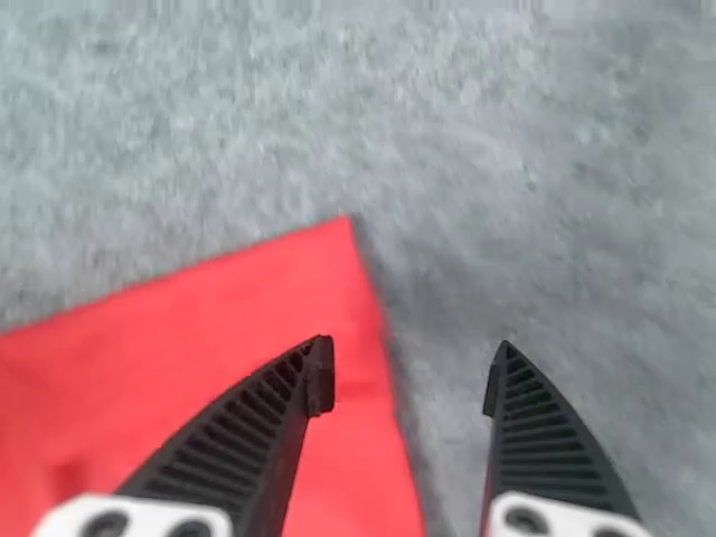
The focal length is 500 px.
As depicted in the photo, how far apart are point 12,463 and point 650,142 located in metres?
0.225

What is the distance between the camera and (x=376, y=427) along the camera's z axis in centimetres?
16.3

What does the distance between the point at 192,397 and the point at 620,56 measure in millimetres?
172

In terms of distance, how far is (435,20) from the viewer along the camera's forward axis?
0.512 ft

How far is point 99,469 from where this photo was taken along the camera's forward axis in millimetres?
159

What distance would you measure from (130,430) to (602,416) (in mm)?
152

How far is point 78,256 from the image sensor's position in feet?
0.508

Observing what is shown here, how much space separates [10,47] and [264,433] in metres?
0.142

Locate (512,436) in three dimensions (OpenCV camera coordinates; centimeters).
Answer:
(2.7, 3.1, 9.4)

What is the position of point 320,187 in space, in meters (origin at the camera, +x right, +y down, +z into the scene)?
(-0.015, -0.026, 0.158)

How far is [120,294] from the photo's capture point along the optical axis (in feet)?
0.513

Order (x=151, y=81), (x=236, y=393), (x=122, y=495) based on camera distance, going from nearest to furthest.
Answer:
1. (x=122, y=495)
2. (x=236, y=393)
3. (x=151, y=81)

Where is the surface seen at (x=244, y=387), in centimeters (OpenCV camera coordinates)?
(-2.6, 2.5, 10.7)

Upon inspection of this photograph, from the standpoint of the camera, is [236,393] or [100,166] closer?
[236,393]

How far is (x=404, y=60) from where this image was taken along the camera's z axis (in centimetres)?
15.7

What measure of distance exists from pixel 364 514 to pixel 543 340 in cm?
8.1

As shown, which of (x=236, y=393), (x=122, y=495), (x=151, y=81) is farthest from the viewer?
(x=151, y=81)

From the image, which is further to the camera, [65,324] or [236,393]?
[65,324]

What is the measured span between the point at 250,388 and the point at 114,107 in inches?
3.99

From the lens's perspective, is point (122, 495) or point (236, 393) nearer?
point (122, 495)

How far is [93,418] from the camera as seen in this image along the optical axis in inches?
6.22

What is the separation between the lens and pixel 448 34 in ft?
0.514

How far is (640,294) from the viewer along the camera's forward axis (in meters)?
0.164
